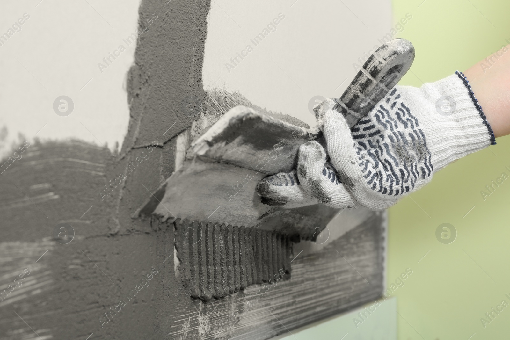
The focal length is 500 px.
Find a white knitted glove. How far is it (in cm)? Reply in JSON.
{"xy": [384, 148], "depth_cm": 42.5}
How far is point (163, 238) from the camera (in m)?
0.40
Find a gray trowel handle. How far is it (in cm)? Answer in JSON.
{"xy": [376, 79], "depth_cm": 40.4}
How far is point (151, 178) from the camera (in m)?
0.40
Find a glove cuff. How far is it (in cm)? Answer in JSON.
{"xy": [455, 120], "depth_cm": 44.1}
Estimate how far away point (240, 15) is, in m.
0.46
